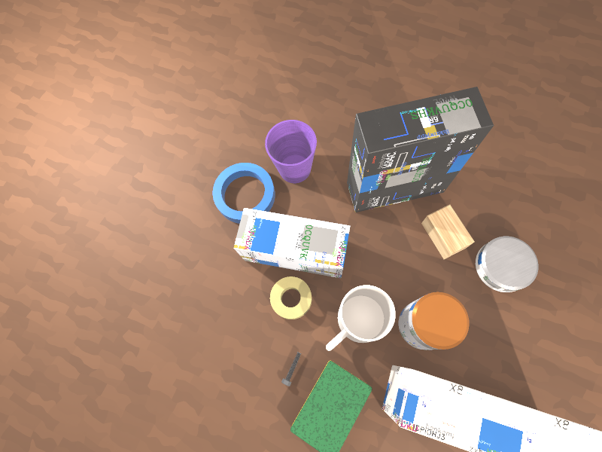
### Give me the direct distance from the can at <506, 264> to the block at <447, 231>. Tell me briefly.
Straight line: 101 mm.

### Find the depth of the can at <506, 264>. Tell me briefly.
The camera is 611 mm from the can at <506, 264>.

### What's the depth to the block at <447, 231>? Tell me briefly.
Approximately 624 mm.

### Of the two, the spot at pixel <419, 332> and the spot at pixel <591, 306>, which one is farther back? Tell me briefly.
That's the spot at pixel <591, 306>.

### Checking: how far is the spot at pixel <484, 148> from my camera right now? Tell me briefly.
710 mm, roughly.

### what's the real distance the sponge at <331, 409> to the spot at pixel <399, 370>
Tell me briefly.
That's roughly 118 mm.

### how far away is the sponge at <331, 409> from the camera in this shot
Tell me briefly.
Estimated at 572 mm.

